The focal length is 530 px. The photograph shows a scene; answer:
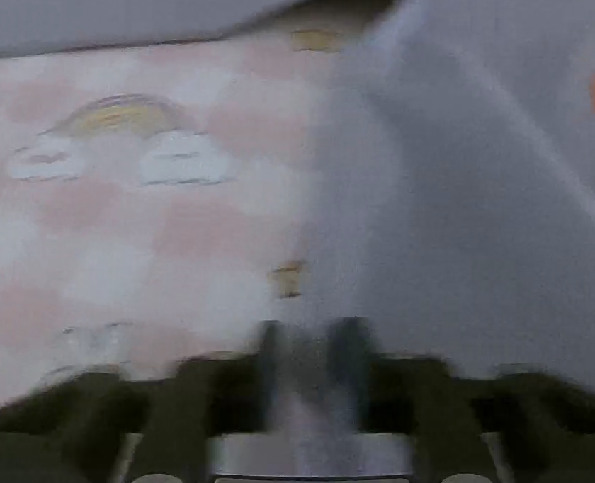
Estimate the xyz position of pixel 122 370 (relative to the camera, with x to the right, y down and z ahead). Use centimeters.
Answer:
(-5.8, 4.3, 16.5)

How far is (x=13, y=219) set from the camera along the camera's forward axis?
19.5 cm

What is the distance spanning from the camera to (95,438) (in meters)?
0.073

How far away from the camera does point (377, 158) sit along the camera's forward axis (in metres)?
0.203

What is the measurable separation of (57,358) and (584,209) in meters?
0.199

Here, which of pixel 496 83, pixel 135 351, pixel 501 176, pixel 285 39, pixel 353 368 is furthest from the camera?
pixel 285 39

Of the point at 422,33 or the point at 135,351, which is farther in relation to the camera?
the point at 422,33

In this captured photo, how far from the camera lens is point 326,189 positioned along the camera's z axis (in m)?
0.199

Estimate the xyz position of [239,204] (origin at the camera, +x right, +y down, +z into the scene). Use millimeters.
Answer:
(-22, -14, 202)

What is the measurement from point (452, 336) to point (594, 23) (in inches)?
9.60

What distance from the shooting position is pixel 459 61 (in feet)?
0.782

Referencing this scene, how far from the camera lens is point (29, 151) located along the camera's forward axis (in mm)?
215

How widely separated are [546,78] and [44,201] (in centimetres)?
24.5

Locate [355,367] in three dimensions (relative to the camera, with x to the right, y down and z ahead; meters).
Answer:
(0.011, 0.025, 0.104)

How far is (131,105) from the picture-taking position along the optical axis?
9.07 inches

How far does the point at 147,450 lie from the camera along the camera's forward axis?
70 mm

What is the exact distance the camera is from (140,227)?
19.5cm

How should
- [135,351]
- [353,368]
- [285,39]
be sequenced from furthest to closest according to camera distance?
1. [285,39]
2. [135,351]
3. [353,368]

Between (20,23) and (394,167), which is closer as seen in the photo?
(394,167)

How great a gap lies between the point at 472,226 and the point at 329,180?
0.057 metres

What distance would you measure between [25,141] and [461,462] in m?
0.225

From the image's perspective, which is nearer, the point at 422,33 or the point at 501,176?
the point at 501,176

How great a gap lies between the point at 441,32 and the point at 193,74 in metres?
0.130
